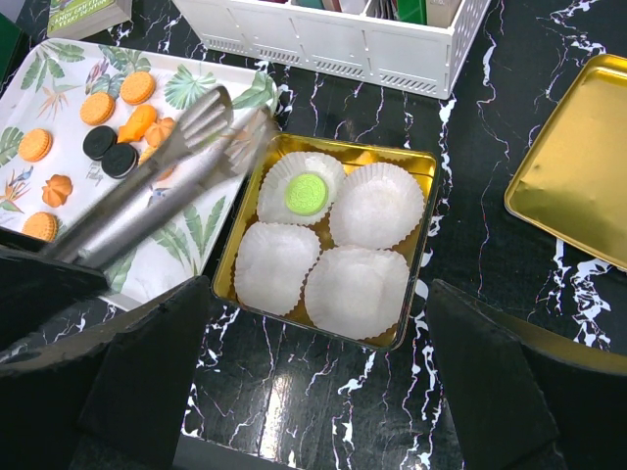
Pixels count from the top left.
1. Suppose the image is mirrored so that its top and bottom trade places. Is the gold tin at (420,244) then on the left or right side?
right
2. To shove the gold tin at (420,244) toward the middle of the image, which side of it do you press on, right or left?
right
